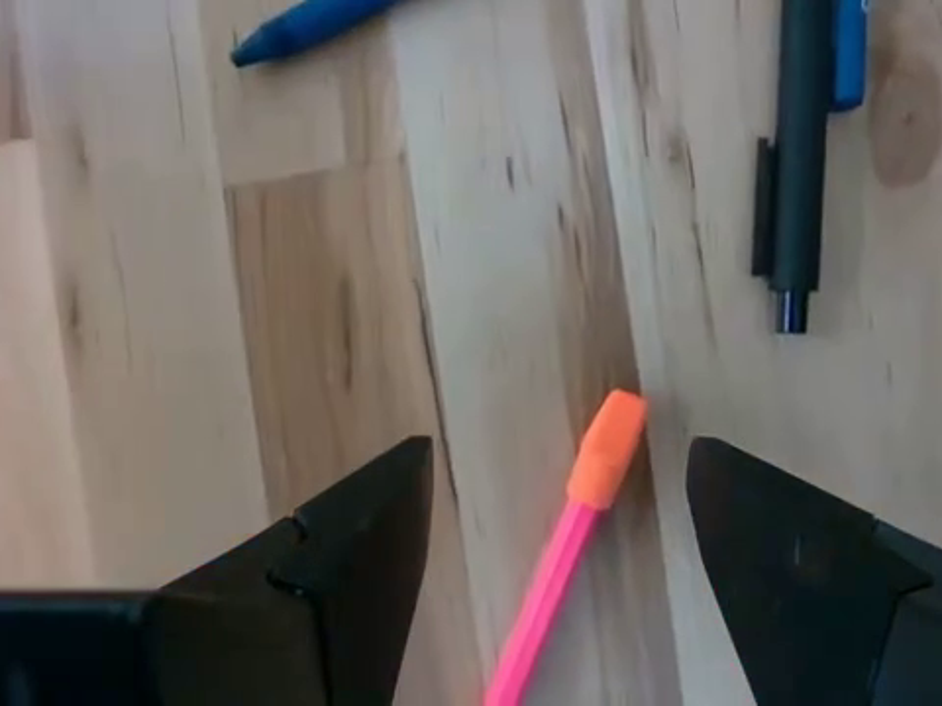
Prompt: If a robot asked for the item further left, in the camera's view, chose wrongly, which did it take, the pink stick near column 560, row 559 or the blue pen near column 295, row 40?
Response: the pink stick

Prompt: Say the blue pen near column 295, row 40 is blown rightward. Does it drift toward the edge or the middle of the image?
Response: the middle

